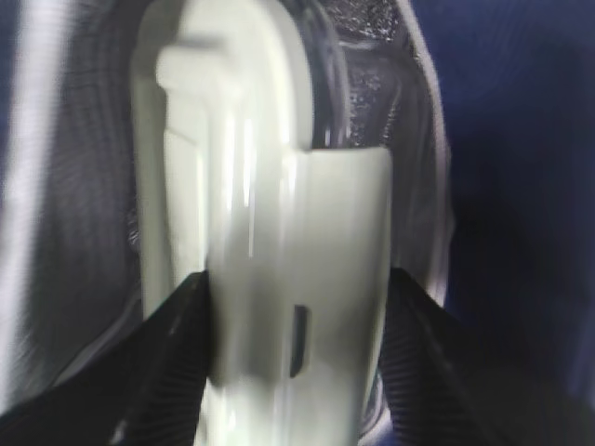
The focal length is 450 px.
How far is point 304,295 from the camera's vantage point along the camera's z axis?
90mm

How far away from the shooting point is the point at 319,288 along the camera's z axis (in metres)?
0.089

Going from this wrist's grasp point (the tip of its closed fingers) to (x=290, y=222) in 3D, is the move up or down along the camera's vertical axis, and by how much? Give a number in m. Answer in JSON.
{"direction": "up", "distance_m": 0.022}

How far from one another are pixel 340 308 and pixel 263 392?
0.026 metres

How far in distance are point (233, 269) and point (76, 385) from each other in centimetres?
3.5

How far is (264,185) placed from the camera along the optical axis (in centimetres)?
8.7

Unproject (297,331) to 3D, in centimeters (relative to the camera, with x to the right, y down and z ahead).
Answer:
(0.0, 2.5, 9.3)

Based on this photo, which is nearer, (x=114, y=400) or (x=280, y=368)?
(x=114, y=400)

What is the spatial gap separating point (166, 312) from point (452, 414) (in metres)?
0.057

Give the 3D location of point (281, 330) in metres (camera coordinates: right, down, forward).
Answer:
(-0.004, 0.025, 0.093)

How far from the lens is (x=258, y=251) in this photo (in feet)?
0.299

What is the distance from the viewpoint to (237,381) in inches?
3.95

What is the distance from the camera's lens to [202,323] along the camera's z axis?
10.5 centimetres

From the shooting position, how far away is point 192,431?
0.328ft

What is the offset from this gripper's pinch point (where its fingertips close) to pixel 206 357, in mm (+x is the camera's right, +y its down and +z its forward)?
(-21, 11, -11)

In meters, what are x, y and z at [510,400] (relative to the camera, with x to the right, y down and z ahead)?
(0.030, 0.028, 0.065)

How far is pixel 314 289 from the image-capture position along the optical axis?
89 mm

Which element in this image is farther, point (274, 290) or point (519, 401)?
point (274, 290)

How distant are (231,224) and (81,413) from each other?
0.141 ft

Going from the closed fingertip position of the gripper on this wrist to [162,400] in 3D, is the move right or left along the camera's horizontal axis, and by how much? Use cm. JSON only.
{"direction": "left", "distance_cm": 2.2}

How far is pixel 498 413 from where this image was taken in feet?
0.203

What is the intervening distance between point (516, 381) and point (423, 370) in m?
0.018

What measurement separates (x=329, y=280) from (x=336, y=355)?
0.017 metres

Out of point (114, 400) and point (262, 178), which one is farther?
point (262, 178)

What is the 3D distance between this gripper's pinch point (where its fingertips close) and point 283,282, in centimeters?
3.3
